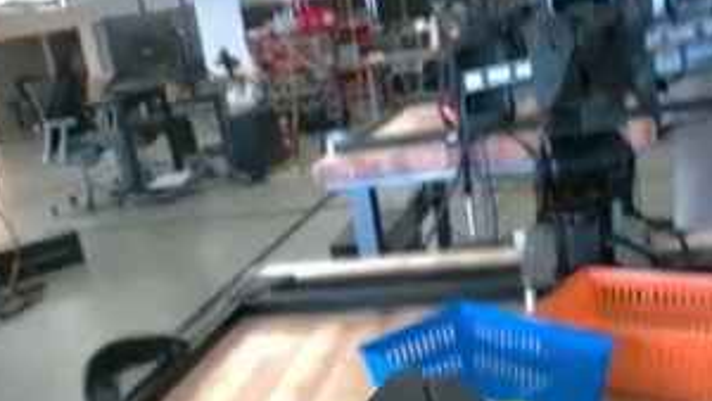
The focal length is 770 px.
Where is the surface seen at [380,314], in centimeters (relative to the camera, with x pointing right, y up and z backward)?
(2.6, -12.0, -79.9)

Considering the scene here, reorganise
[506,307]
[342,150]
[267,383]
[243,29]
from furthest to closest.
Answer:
[243,29] > [342,150] > [506,307] > [267,383]

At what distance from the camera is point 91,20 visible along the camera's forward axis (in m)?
5.104

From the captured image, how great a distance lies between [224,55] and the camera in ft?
16.989

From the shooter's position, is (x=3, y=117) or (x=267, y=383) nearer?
(x=267, y=383)

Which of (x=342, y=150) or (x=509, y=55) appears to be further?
(x=342, y=150)

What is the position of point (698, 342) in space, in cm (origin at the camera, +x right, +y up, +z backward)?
(23.2, -9.6, -51.2)

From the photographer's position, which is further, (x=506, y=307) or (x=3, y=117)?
(x=3, y=117)

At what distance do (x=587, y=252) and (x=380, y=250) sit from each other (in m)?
1.273

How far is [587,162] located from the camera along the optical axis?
2.289 feet

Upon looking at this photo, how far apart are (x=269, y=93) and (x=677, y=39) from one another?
479.2 centimetres

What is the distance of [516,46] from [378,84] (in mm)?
4606

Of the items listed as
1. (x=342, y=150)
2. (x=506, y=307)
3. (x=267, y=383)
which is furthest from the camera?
(x=342, y=150)

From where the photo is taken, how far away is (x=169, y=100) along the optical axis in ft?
17.219

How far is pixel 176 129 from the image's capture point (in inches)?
209.78

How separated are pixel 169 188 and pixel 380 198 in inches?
141.79

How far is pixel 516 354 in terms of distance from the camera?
1.882 ft

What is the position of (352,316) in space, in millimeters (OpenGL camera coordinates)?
(-4, -125, -813)

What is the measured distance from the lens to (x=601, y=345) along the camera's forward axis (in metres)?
0.511

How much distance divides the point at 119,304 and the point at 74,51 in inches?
77.32

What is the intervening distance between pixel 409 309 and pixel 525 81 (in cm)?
32.4

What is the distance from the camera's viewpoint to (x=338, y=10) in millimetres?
5092

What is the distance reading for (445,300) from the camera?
803 mm
